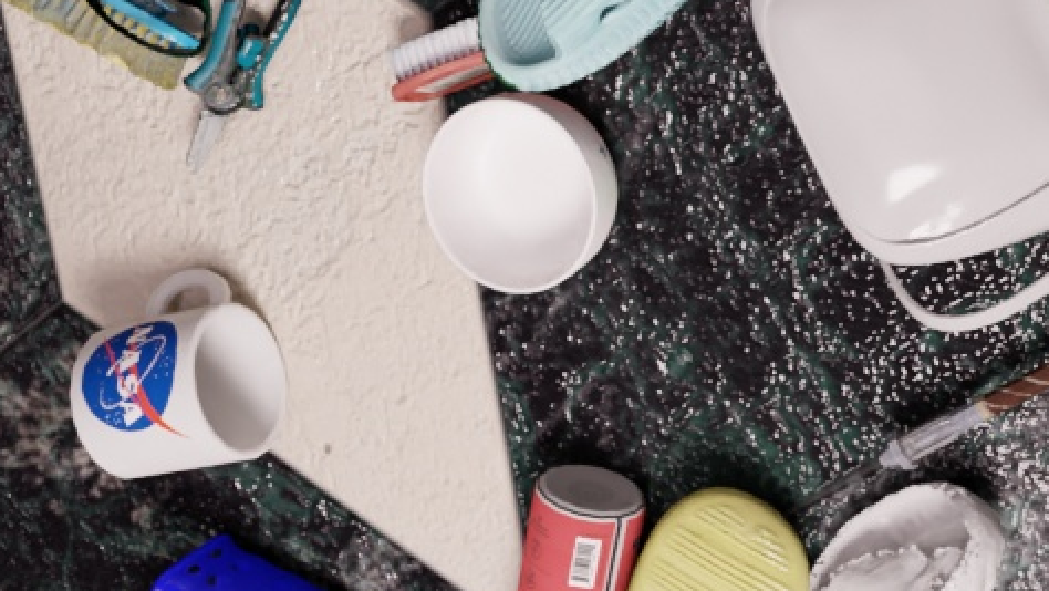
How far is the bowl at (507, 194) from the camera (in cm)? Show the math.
Edge pixels: (518, 92), (518, 295)
Physical size ≈ 10.8 cm
Size in pixels = 295 - 92 = 203 px
Focal length ≈ 2030 px
Distance from the camera = focal length · physical size / size in pixels = 2030 · 10.8 / 203 = 108.0 cm
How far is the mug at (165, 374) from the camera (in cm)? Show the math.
Edge pixels: (69, 383), (286, 383)
Physical size ≈ 12.8 cm
Size in pixels = 286 - 69 = 217 px
Distance from the camera = focal length · physical size / size in pixels = 2030 · 12.8 / 217 = 119.7 cm
